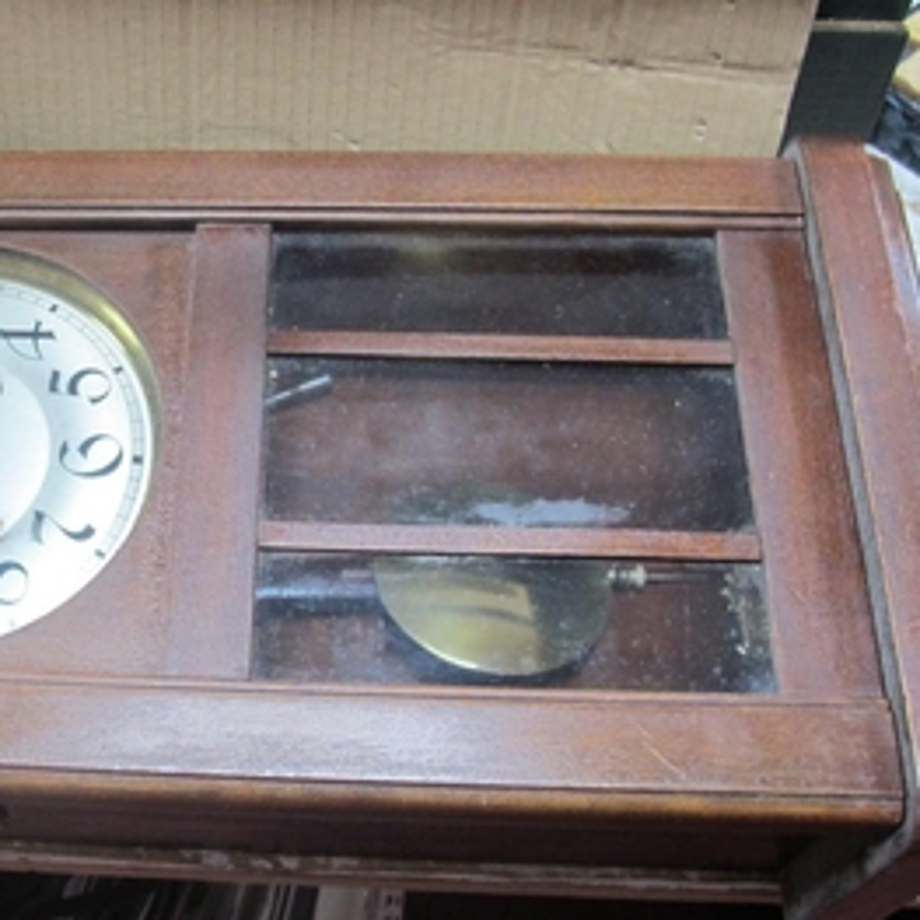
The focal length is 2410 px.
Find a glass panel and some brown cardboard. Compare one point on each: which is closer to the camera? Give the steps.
Glass panel: pixel (512, 624), depth ~ 102.7 cm
Brown cardboard: pixel (236, 12), depth ~ 120.4 cm
Depths: 102.7 < 120.4
Answer: glass panel
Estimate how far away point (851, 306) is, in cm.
105.3
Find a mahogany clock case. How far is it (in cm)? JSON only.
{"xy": [299, 571], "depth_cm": 103.5}
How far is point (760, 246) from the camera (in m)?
1.089
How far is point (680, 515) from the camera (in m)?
1.045
